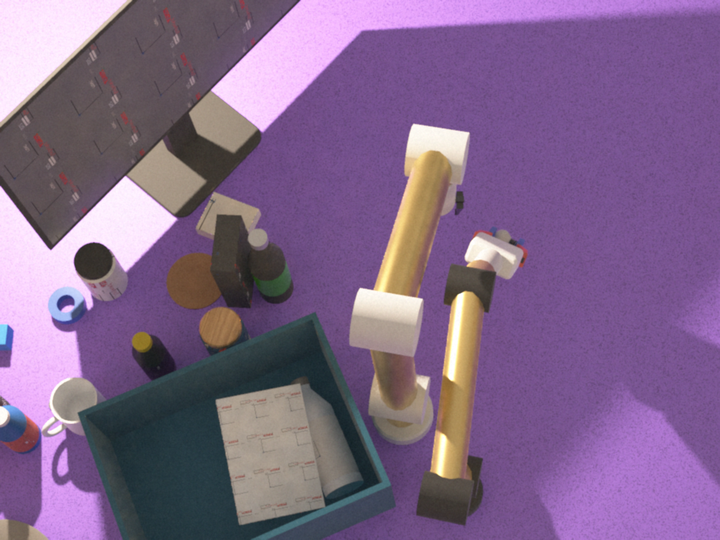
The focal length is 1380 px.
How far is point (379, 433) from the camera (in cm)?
225.2
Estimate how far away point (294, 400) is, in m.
2.211
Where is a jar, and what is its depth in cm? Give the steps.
Position in the image: (100, 271)
Opposite edges: (82, 283), (117, 260)
Span in the image = sqrt((117 - 82)^2 + (283 - 260)^2) = 42 px
Physical span ≈ 6.8 cm
Depth = focal length * physical span / span in the image = 1380 * 6.8 / 42 = 223.4 cm
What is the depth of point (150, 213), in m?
2.434
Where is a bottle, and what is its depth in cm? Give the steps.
Position in the image: (269, 268)
Opposite edges: (251, 272), (285, 259)
Span in the image = sqrt((285 - 251)^2 + (272 - 259)^2) = 36 px
Physical span ≈ 5.9 cm
Depth = focal length * physical span / span in the image = 1380 * 5.9 / 36 = 226.2 cm
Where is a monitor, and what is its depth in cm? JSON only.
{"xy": [135, 110], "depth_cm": 220.9}
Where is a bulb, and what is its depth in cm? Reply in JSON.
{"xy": [505, 237], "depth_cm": 224.8}
